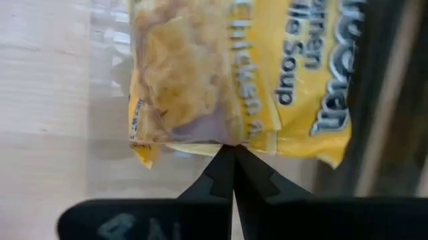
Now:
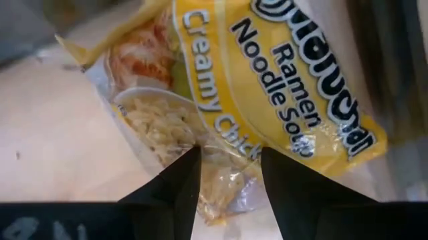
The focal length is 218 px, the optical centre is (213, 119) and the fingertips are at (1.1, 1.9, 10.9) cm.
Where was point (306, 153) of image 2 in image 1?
[286, 99]
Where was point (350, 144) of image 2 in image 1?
[327, 106]
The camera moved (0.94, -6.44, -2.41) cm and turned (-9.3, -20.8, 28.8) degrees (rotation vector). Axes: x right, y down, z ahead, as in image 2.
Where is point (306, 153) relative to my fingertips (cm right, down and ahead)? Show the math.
Match in image 1: (286, 99)
Lens distortion: small
With the camera's turn undone = (286, 99) rotated by (9.3, 20.8, -28.8) degrees = (358, -10)
Disparity in y = -10 − 153 = -163 px
Pixels from centre = -10 − 119 = -129 px
Depth = (focal length × move down − pixels from centre × move ahead) / disparity = (218 × (-6.44) − (-129) × (-2.41)) / (-163) = (-1403.92 − 310.89) / (-163) = -1714.81 / (-163) = 10.5 cm
Right of the camera = (x − centre x) × depth / focal length = (306 − 213) × 10.5 / 218 = 4.5 cm
Down from the camera = (y − centre y) × depth / focal length = (153 − 119) × 10.5 / 218 = 1.6 cm
Offset = (right, down, depth) − fingertips = (4.5, 1.6, 10.5) − (1.1, 1.9, 10.9) = (3.4, -0.3, -0.4) cm
Between the fingers? maybe
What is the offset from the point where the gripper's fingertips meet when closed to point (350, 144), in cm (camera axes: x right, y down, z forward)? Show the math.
Match in image 1: (327, 106)
Lens distortion: small
With the camera's turn undone = (327, 106) rotated by (9.3, 20.8, -28.8) degrees = (423, -38)
Disparity in y = -38 − 144 = -182 px
Pixels from centre = -38 − 119 = -157 px
Depth = (focal length × move down − pixels from centre × move ahead) / disparity = (218 × (-6.44) − (-157) × (-2.41)) / (-182) = (-1403.92 − 378.37) / (-182) = -1782.29 / (-182) = 9.8 cm
Right of the camera = (x − centre x) × depth / focal length = (350 − 213) × 9.8 / 218 = 6.2 cm
Down from the camera = (y − centre y) × depth / focal length = (144 − 119) × 9.8 / 218 = 1.1 cm
Offset = (right, down, depth) − fingertips = (6.2, 1.1, 9.8) − (1.1, 1.9, 10.9) = (5.1, -0.8, -1.1) cm
Between the fingers? no
